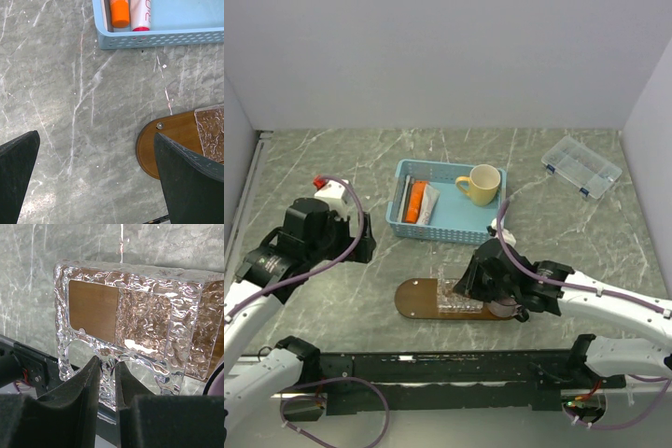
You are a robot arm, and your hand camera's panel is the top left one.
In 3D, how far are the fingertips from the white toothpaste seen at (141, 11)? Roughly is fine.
25 centimeters.
